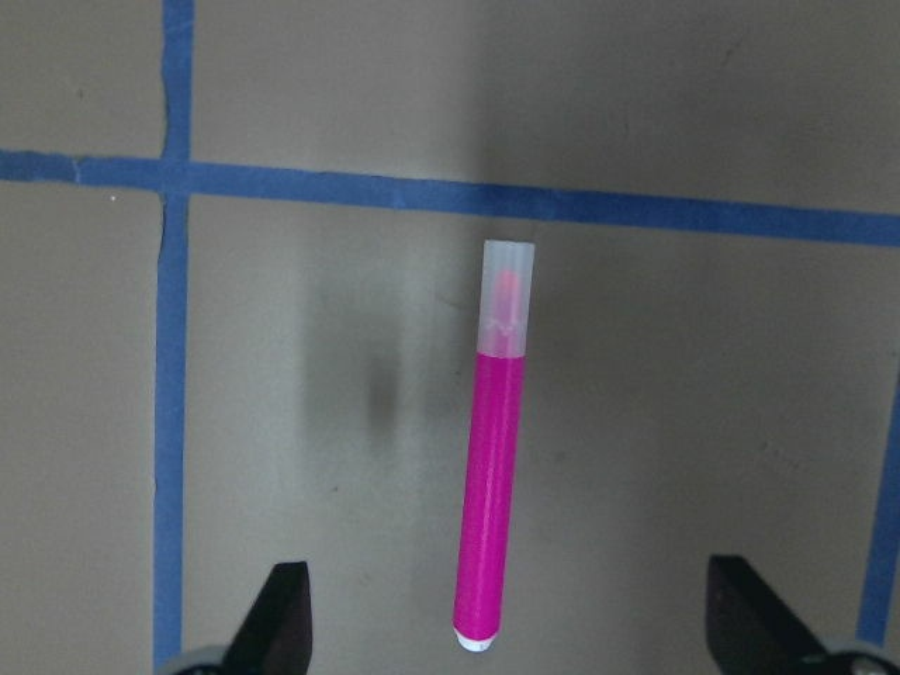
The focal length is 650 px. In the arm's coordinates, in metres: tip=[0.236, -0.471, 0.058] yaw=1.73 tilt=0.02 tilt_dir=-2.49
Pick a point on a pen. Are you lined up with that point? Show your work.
Pen: pixel (494, 505)
Where the gripper would land: (495, 503)
Error right in the image ≈ -0.001 m
Error up in the image ≈ 0.000 m
Image right, in the arm's axes = (cos(yaw), sin(yaw)) = (cos(1.73), sin(1.73)) = (-0.159, 0.987)
Image up, in the arm's axes = (-sin(yaw), cos(yaw)) = (-0.987, -0.159)
Move = error right × image right + error up × image up = -0.001 × (-0.159, 0.987) + 0.000 × (-0.987, -0.159) = (0.000, -0.001) m
New position = tip + move = (0.236, -0.471) + (0.000, -0.001) = (0.236, -0.472) m
Length of the move = √(0.000² + (-0.001)²) = 0.001 m
Lined up (within 0.02 m)? 0.001 < 0.02, so yes
